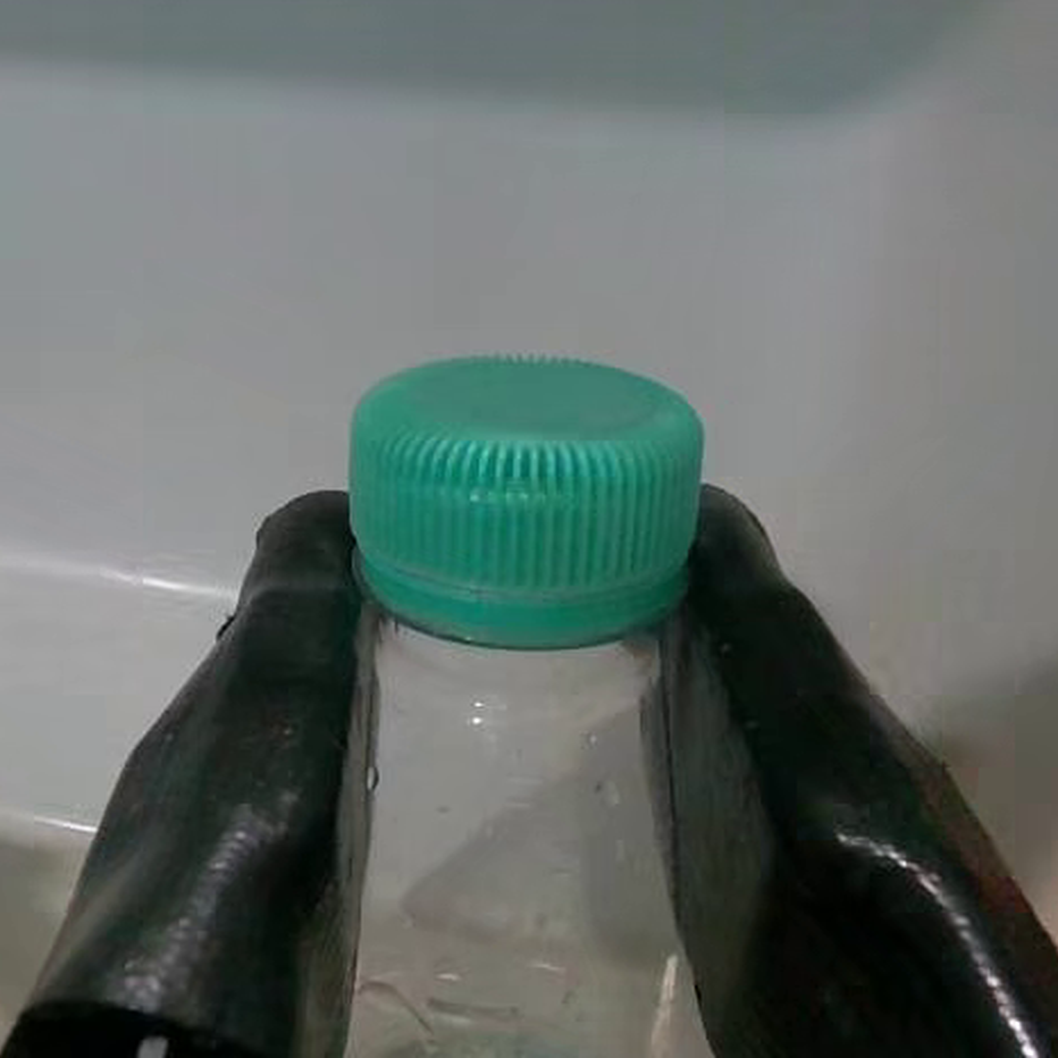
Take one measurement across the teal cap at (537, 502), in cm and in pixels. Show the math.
Actual size ≈ 2.8 cm
Endpoints: (351, 497), (696, 508)
Size in pixels = √((696 - 351)² + (508 - 497)²) = 345 px
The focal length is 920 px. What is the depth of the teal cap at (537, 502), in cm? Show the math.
Distance = focal length × actual size / size in pixels = 920 × 2.8 / 345 = 7.5 cm
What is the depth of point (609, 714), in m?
0.080
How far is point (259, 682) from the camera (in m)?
0.065
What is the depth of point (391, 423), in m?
0.074
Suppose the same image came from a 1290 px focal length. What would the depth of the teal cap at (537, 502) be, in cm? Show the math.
Distance = focal length × actual size / size in pixels = 1290 × 2.8 / 345 = 10.5 cm
